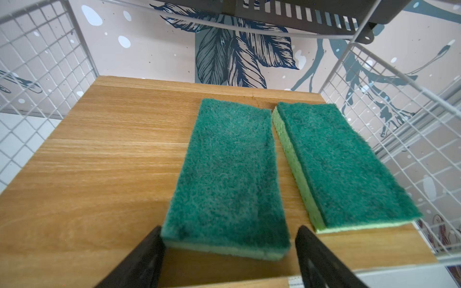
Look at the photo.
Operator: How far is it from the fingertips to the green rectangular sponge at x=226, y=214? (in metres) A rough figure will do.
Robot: 0.01 m
